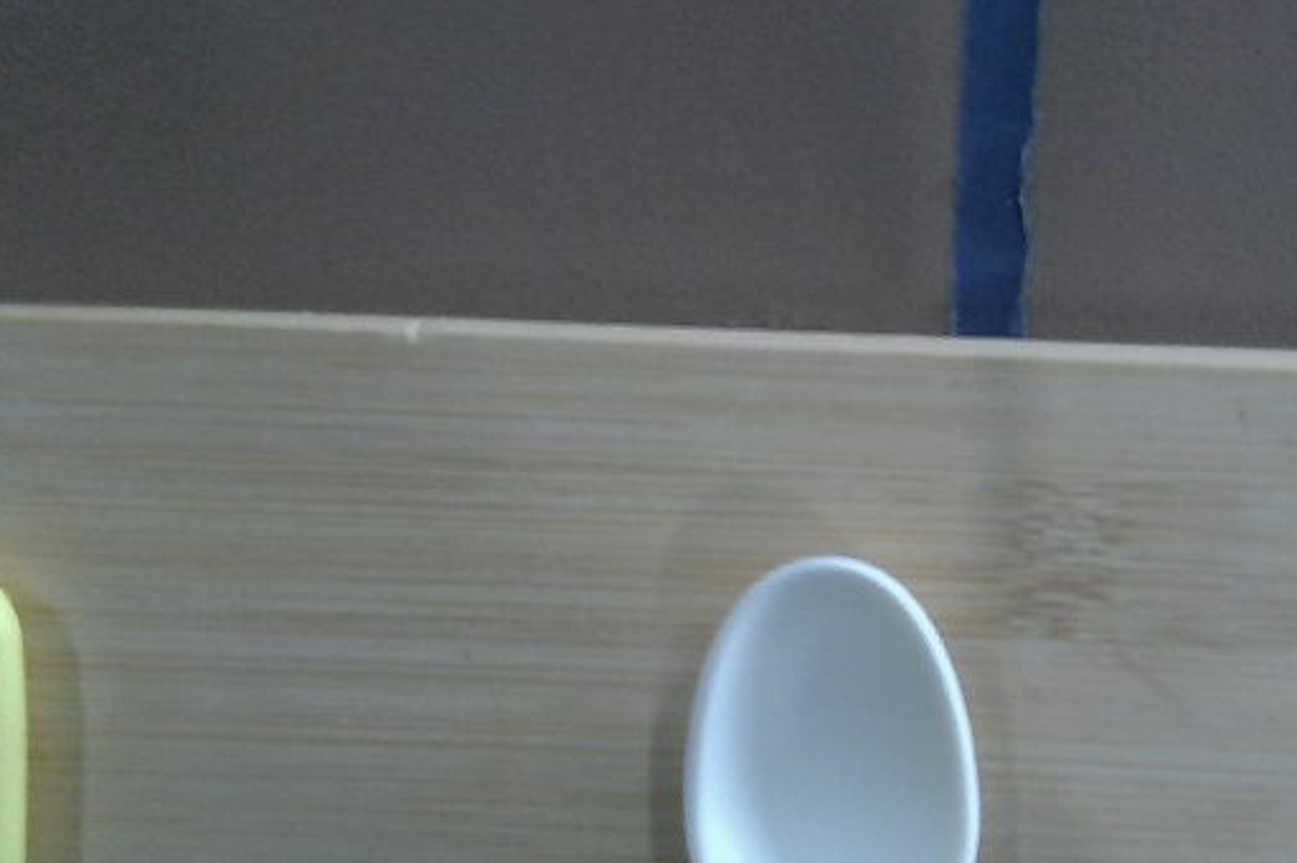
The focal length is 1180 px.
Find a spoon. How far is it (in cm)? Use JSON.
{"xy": [828, 762], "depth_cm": 14.0}
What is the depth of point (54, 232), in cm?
14.6
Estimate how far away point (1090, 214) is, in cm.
14.6
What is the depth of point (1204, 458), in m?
0.139
